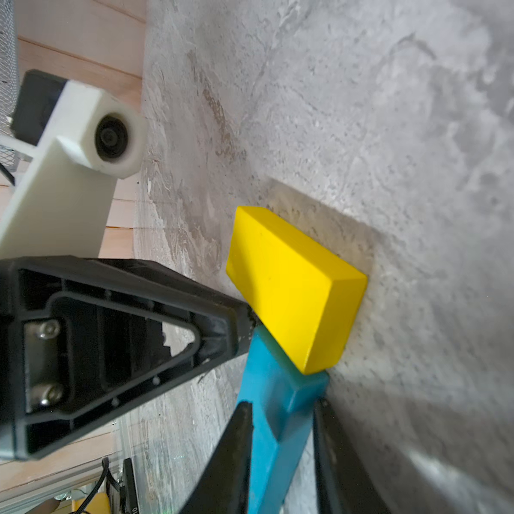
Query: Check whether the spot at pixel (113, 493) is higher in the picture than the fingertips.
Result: no
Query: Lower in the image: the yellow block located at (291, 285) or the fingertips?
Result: the fingertips
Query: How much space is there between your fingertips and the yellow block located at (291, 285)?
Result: roughly 43 mm
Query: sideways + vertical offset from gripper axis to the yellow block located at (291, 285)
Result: 1 mm right, then 42 mm up
